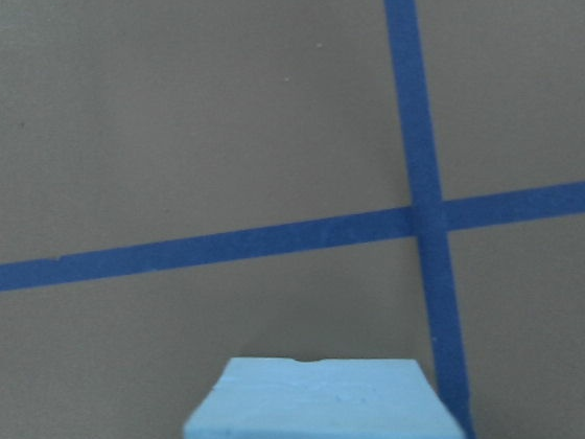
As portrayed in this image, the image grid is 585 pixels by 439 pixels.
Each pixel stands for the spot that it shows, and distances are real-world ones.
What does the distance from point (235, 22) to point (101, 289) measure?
0.351 ft

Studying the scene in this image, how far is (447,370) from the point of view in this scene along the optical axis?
0.162 m

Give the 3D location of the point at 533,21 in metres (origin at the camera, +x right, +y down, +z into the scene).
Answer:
(0.079, -0.065, 0.158)

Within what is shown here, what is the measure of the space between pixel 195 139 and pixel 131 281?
5.6 centimetres

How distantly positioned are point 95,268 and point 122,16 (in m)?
0.092

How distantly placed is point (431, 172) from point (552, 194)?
0.038 m

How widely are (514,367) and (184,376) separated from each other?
0.366 ft

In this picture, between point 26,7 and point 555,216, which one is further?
point 26,7

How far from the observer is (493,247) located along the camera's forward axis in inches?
6.31

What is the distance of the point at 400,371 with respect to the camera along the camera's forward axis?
14.6 cm

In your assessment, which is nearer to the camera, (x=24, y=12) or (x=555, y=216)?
(x=555, y=216)

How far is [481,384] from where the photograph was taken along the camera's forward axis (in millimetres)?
161

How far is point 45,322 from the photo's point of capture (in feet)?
0.585

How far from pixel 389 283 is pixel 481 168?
0.159 feet

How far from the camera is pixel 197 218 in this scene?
0.171m

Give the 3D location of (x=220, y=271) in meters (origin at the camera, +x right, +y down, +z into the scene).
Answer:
(-0.025, 0.018, 0.171)

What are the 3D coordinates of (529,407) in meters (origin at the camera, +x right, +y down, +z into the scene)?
(0.077, 0.061, 0.159)

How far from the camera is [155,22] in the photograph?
173 mm

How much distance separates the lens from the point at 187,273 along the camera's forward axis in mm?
172

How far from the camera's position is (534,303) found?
0.521ft
